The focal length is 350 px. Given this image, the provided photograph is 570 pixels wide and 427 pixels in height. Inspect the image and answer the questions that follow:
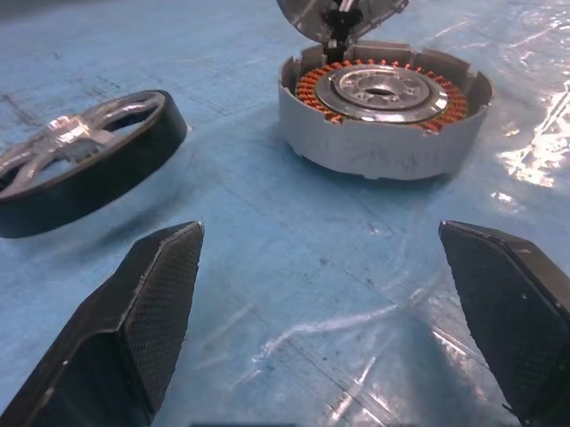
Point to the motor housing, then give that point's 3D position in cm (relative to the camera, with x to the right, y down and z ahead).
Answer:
(383,115), at (4.0, -4.1, 14.4)

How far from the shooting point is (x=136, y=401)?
66mm

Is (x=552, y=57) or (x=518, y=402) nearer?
(x=518, y=402)

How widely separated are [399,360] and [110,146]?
110 millimetres

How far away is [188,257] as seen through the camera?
92 millimetres

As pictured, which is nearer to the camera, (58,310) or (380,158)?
(58,310)

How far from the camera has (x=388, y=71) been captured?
0.565 ft

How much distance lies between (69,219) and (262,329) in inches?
2.76

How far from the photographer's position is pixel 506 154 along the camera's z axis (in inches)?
6.74

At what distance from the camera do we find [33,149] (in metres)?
0.13

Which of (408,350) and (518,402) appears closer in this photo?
(518,402)

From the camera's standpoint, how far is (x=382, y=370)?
9.6 centimetres

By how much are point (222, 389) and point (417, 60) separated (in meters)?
0.18

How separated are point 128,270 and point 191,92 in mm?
176

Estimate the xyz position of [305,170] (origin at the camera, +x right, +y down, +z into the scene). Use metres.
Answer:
(0.009, -0.020, 0.162)

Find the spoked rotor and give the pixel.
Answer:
(85, 160)

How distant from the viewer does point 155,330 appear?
6.9cm

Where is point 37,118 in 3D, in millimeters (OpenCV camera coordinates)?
(-143, -55, 200)

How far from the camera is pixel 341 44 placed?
0.19 meters
